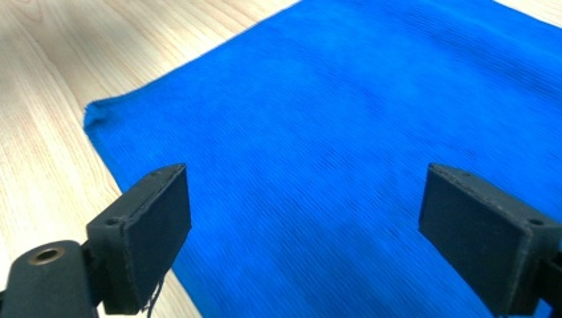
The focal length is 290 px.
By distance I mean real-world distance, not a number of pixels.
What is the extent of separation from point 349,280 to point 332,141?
0.246ft

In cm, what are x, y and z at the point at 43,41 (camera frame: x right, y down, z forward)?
(-19.4, -9.6, 23.4)

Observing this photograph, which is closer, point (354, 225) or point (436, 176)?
point (436, 176)

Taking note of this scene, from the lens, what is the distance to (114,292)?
6.5 centimetres

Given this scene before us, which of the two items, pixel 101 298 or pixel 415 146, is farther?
pixel 415 146

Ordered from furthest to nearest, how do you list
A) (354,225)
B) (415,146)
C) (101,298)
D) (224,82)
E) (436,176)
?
(224,82) → (415,146) → (354,225) → (436,176) → (101,298)

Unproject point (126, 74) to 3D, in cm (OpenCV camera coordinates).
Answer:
(-11.2, -6.1, 20.9)

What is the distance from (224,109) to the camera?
18.4cm

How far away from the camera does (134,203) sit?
2.80 inches

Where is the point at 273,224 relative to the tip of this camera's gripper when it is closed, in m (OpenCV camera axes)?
(-0.012, 0.026, 0.032)

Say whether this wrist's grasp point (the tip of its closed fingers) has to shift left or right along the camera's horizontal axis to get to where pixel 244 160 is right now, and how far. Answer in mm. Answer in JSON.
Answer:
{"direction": "left", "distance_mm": 29}

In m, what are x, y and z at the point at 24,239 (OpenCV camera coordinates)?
(-0.133, 0.042, 0.149)

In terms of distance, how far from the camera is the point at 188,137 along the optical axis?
6.87 inches

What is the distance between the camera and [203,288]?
13.1cm

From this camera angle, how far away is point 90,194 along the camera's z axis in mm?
160

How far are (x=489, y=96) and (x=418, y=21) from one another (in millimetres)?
78

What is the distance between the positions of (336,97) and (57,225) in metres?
0.174

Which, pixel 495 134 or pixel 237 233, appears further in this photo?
pixel 495 134

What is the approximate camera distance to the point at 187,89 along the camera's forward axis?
0.196 meters

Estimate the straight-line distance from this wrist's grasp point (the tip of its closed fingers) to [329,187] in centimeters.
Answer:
4.5

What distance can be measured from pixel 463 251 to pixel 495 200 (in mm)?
17

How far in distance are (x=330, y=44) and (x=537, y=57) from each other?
0.135 meters

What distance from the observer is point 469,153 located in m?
0.159

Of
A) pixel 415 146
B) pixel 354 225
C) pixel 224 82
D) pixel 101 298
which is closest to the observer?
pixel 101 298

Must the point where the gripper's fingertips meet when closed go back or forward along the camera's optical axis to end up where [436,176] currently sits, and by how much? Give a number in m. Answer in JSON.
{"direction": "back", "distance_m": 0.027}

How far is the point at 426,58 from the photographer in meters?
0.197

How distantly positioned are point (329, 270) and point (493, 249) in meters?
0.077
